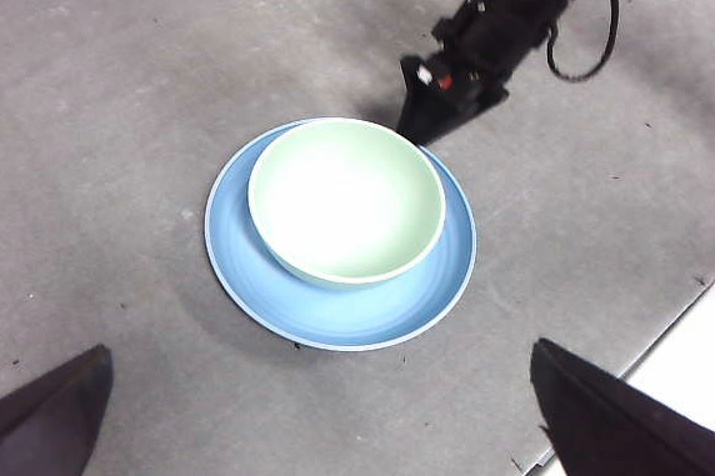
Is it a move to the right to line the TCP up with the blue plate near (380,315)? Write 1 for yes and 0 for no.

1

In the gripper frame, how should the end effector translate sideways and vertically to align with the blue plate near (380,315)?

The gripper should go 0.039 m to the right and 0.132 m down.

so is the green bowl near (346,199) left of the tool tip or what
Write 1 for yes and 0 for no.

0

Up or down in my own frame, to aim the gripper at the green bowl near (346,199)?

In the end effector's frame, the vertical direction toward the green bowl near (346,199) is down.

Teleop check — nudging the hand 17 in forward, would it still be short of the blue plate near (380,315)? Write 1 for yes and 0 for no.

0

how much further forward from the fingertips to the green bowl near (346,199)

0.313 m along the approach axis.

